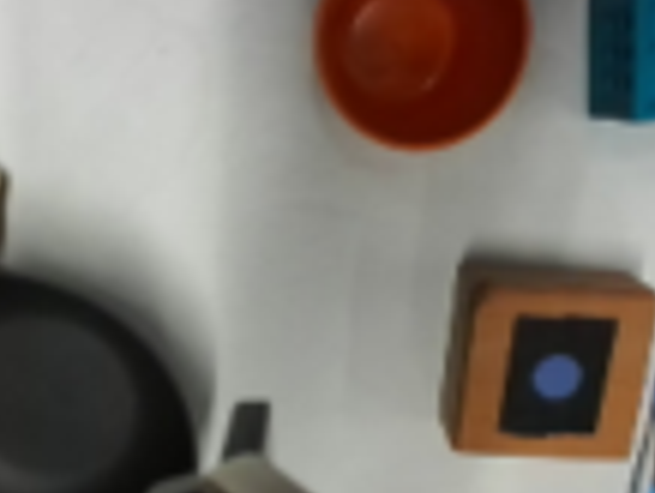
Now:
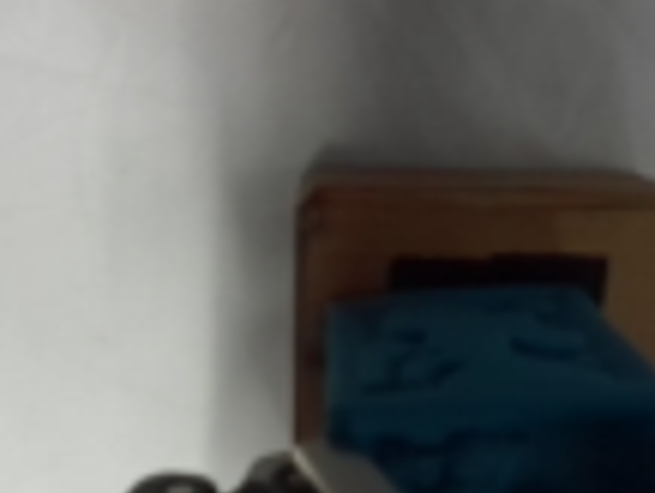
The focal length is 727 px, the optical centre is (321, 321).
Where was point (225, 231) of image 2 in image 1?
[415, 293]
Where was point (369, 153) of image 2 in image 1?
[494, 257]
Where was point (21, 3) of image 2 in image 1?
[326, 176]
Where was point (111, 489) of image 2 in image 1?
[333, 431]
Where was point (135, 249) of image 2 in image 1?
[366, 300]
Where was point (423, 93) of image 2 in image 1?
[524, 229]
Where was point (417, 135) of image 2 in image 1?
[519, 249]
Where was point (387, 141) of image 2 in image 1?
[504, 251]
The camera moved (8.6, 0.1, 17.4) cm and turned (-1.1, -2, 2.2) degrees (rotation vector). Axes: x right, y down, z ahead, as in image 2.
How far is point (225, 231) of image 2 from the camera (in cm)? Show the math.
Match in image 1: (415, 293)
Lens distortion: small
With the camera's turn undone = (415, 293) rotated by (1.1, 2, -2.2) degrees = (440, 275)
Disparity in x = 440 - 225 = 215 px
Pixels from centre = 440 - 321 = 119 px
Depth = (focal length * move right - pixels from centre * move ahead) / disparity = (727 * 8.6 - 119 * 17.4) / 215 = (6252.2 - 2070.6) / 215 = 4181.6 / 215 = 19.4 cm
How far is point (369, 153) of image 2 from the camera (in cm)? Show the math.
Match in image 1: (494, 257)
Lens distortion: small
With the camera's turn undone = (494, 257) rotated by (1.1, 2, -2.2) degrees = (519, 235)
Disparity in x = 519 - 369 = 150 px
Pixels from centre = 519 - 321 = 198 px
Depth = (focal length * move right - pixels from centre * move ahead) / disparity = (727 * 8.6 - 198 * 17.4) / 150 = (6252.2 - 3445.2) / 150 = 2807 / 150 = 18.7 cm
